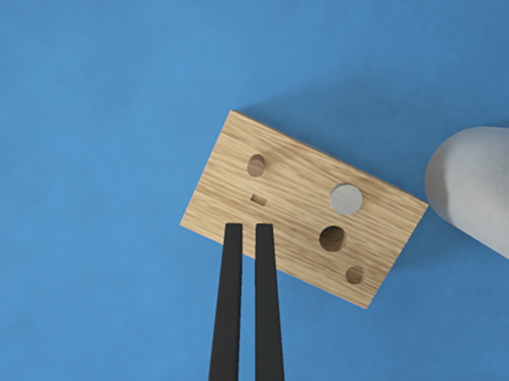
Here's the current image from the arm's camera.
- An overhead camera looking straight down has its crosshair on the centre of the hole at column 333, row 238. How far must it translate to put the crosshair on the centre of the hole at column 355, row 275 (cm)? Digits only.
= 3
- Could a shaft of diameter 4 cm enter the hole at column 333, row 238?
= No.
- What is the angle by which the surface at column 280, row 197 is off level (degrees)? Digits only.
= 0
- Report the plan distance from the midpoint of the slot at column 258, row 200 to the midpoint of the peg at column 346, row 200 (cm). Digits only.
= 5
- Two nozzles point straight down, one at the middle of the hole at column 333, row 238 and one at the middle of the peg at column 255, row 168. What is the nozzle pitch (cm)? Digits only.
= 7
